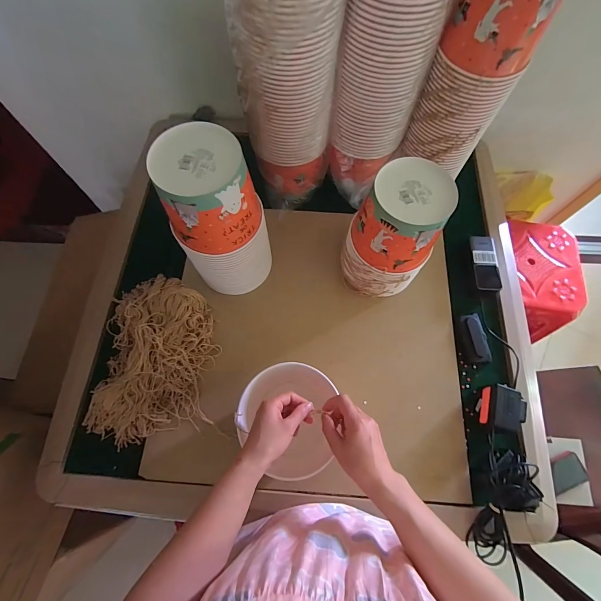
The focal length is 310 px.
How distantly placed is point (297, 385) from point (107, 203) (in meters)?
1.10

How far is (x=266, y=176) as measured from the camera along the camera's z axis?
72.6 cm

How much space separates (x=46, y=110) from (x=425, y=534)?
1405 millimetres

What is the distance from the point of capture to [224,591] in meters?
0.28

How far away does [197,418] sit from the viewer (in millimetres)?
599

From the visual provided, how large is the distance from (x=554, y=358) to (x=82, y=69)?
2062 millimetres

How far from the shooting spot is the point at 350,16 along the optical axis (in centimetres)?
46.4

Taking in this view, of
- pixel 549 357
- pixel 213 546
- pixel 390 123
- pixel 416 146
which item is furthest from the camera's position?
pixel 549 357

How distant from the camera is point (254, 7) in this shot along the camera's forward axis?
0.40m

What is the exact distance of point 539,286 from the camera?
88.3cm

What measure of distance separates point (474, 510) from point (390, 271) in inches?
17.45

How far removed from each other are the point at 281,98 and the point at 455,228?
0.48m

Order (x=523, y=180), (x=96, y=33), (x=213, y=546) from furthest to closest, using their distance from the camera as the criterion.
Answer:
(x=523, y=180) > (x=96, y=33) > (x=213, y=546)

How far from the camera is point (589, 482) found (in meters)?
0.83

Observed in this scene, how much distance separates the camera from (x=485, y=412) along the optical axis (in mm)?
568

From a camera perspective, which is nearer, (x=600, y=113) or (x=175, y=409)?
(x=175, y=409)

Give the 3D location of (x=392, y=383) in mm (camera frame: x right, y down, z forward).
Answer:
(180, 164, 618)

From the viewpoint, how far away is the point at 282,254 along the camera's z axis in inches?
28.50

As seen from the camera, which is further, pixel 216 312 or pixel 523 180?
pixel 523 180

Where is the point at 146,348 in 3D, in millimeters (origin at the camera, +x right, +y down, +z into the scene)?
(-287, 89, 586)

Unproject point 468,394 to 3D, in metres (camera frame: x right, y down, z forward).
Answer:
(0.337, 0.188, 0.629)

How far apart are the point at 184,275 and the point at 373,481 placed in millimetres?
544
